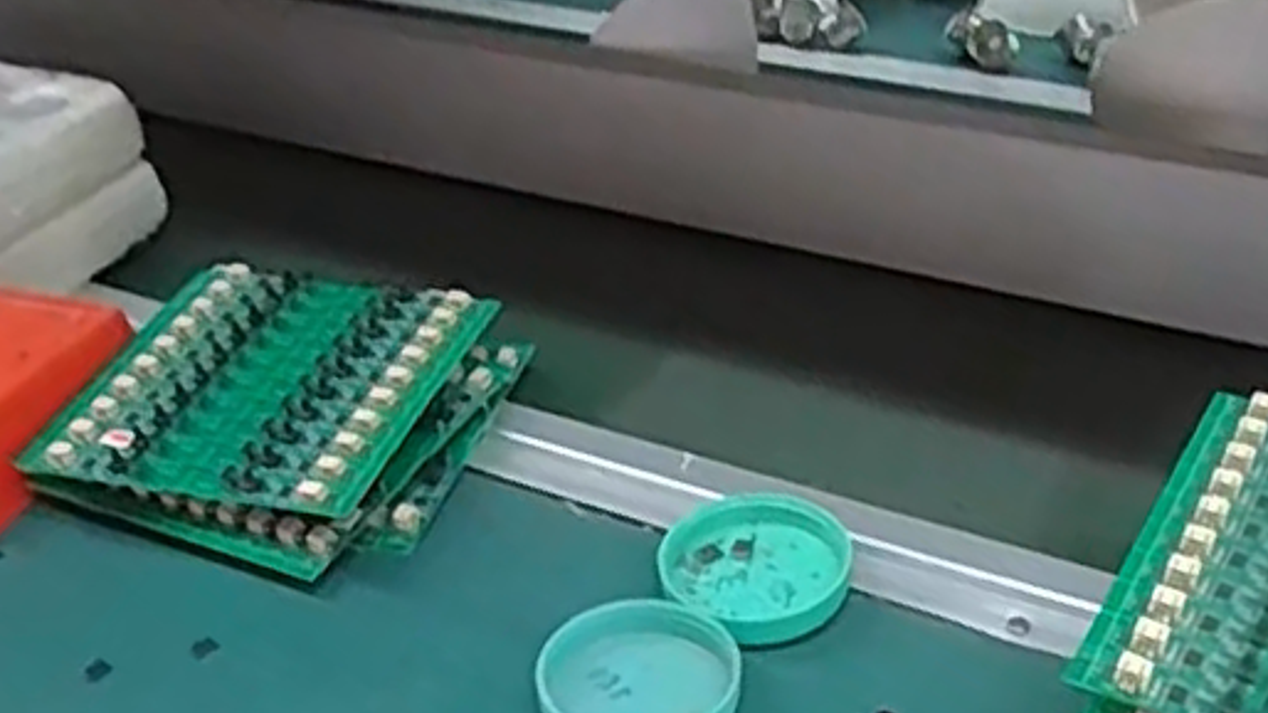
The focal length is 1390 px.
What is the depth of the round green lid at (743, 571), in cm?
49.3
